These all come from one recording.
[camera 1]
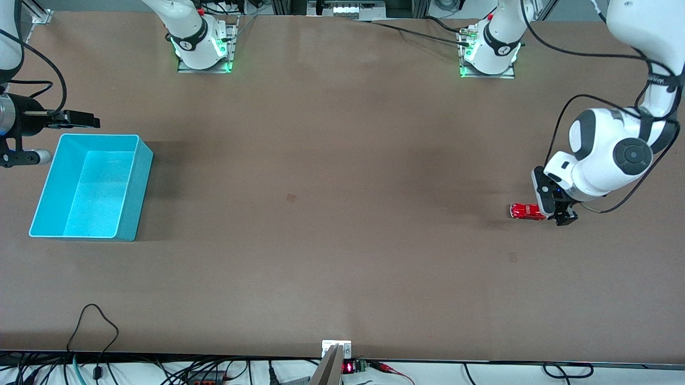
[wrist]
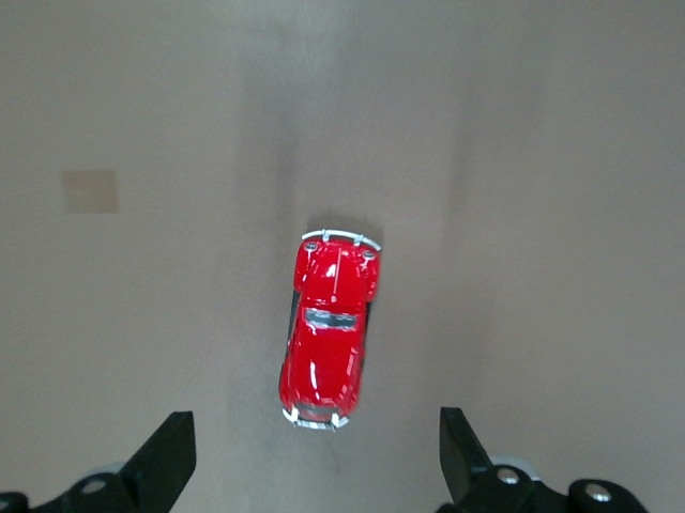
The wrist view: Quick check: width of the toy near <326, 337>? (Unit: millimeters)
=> 41 mm.
